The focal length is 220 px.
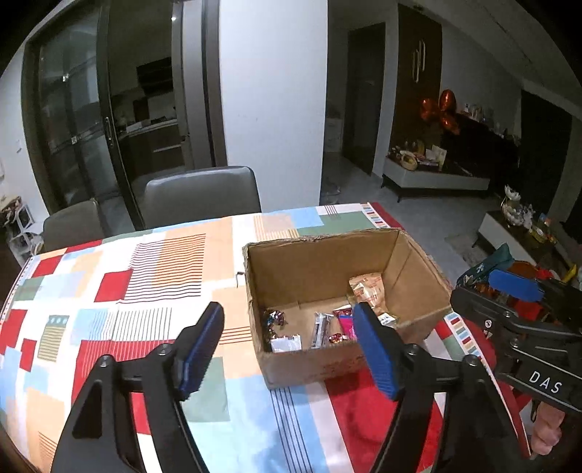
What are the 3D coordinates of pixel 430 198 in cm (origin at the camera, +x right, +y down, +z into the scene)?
(172.7, -59.5, 227.4)

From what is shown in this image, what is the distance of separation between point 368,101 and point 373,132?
1.494ft

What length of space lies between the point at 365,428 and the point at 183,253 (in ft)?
1.631

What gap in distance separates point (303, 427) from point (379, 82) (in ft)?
9.660

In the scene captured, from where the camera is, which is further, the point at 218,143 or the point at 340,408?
the point at 218,143

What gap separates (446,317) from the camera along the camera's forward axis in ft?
1.123

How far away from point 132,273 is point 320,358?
0.462 meters

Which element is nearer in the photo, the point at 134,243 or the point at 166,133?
the point at 134,243

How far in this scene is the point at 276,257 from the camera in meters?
0.291

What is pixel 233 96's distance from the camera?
96.9 cm

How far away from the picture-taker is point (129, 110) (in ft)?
7.666

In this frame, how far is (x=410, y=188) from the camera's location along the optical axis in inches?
86.00

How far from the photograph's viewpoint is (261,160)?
125.2 centimetres

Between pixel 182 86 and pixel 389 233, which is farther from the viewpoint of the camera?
pixel 182 86

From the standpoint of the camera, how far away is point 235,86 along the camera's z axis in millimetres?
935

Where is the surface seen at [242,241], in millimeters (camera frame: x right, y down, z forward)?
(-106, -15, 517)

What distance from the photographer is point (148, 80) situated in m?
2.094

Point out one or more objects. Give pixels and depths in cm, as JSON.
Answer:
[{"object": "tablecloth", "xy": [145, 277], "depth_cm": 42.5}]
